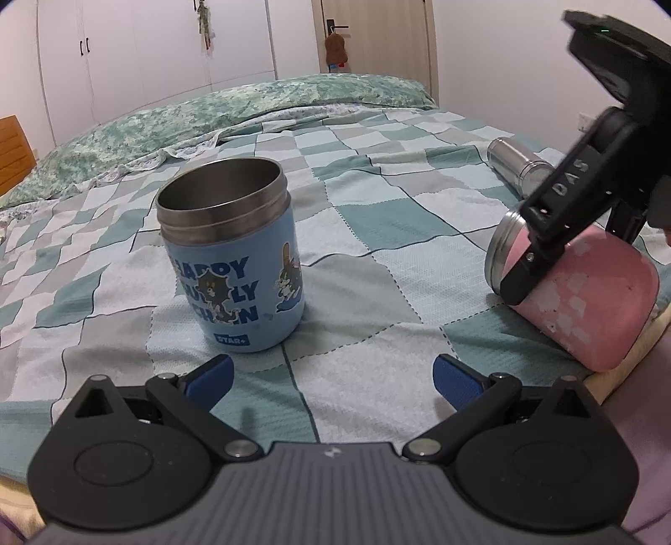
Taking the point at x=472, y=436 as the closer one, how much farther is the point at x=497, y=73? (Unit: cm) A rough figure will do. 142 centimeters
Please give distance of the point at x=497, y=73 from the point at x=472, y=436. (Unit: cm) A rough figure will do. 221 centimeters
Could you estimate how far the point at x=70, y=302 is from the camera? (Unit: cm) A rough figure will do. 25 centimeters
Depth estimate for the point at x=174, y=233, please. (Unit: cm) A rough figure will do. 15 centimeters
